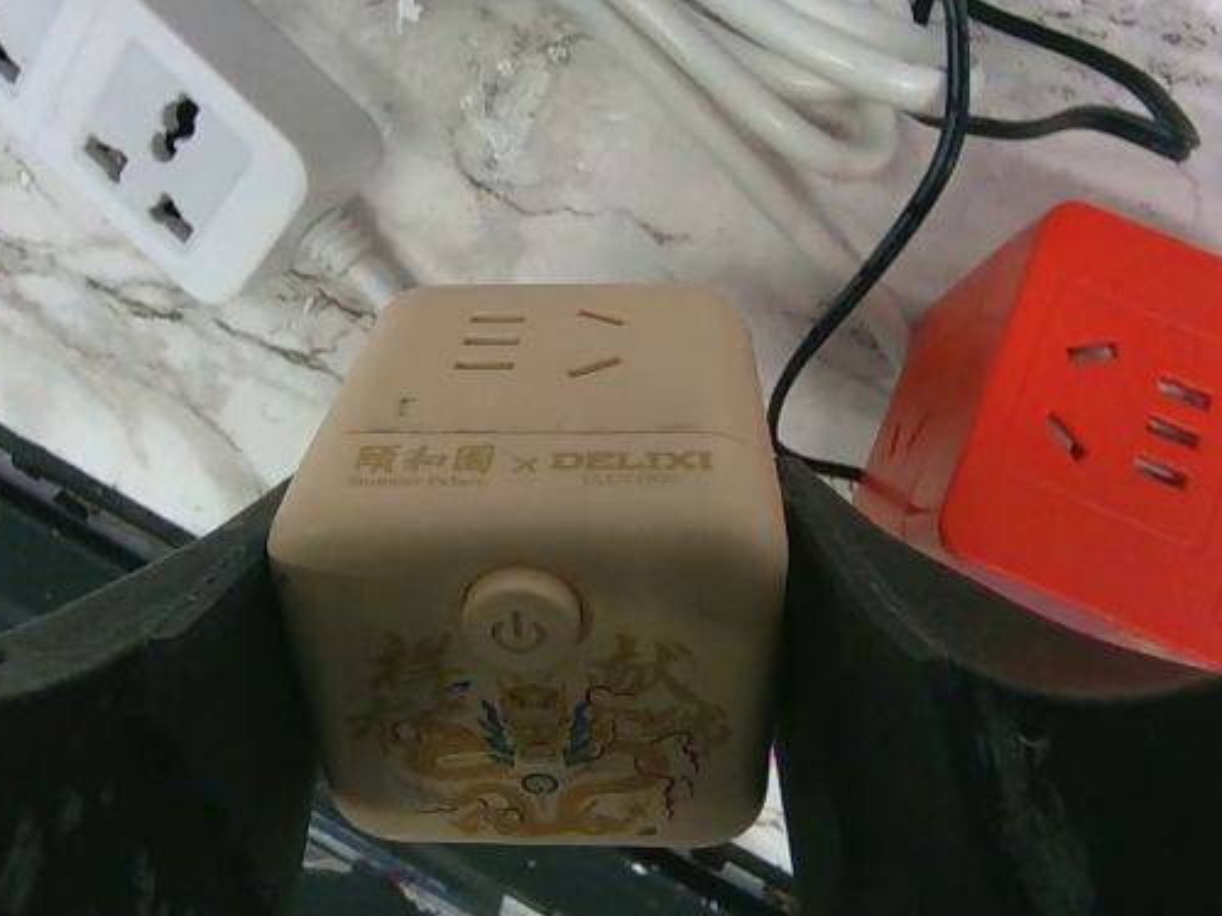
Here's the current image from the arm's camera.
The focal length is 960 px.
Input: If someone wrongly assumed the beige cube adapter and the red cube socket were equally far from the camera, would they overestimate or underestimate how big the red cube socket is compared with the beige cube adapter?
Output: underestimate
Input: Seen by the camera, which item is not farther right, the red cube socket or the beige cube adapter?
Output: the beige cube adapter
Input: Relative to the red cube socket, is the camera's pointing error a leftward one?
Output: yes
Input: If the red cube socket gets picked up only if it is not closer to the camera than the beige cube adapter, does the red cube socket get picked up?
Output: yes
